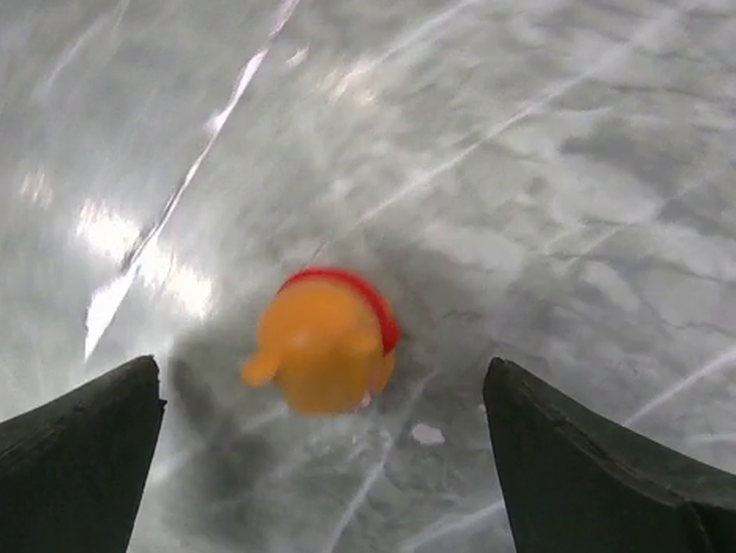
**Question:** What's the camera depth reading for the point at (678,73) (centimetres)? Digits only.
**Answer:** 14.5

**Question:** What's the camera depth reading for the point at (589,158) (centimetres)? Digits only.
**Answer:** 14.8

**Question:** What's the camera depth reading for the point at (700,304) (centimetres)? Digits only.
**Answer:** 15.0

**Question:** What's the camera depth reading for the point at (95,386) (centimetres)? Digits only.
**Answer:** 11.7

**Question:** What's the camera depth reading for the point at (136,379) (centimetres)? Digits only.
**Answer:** 13.0

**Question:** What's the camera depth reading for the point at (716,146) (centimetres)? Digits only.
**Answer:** 14.6

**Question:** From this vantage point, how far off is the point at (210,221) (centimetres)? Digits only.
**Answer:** 15.2

